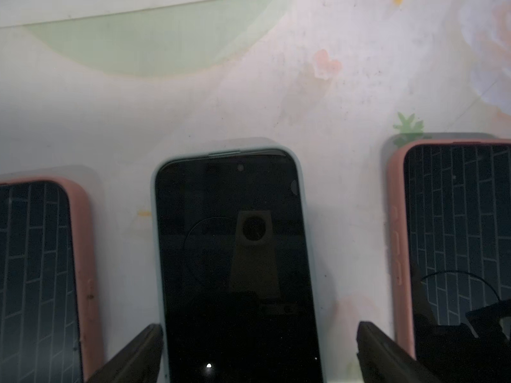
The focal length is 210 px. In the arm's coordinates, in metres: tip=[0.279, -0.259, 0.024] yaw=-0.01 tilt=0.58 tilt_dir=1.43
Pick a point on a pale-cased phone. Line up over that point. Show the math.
Pale-cased phone: at (232, 248)
Spot straight below the gripper: (258, 320)
Offset right in the image ≈ -0.012 m
Offset up in the image ≈ 0.032 m
Image right, in the arm's axes = (cos(yaw), sin(yaw)) = (cos(-0.01), sin(-0.01)) = (1.000, -0.010)
Image up, in the arm's axes = (-sin(yaw), cos(yaw)) = (0.010, 1.000)
Move = offset right × image right + offset up × image up = -0.012 × (1.000, -0.010) + 0.032 × (0.010, 1.000) = (-0.012, 0.032) m
Target = tip + move = (0.279, -0.259) + (-0.012, 0.032) = (0.267, -0.227) m
Distance to move = √((-0.012)² + 0.032²) = 0.034 m
Lined up to begin with (within 0.02 m)? 0.034 ≥ 0.02, so no
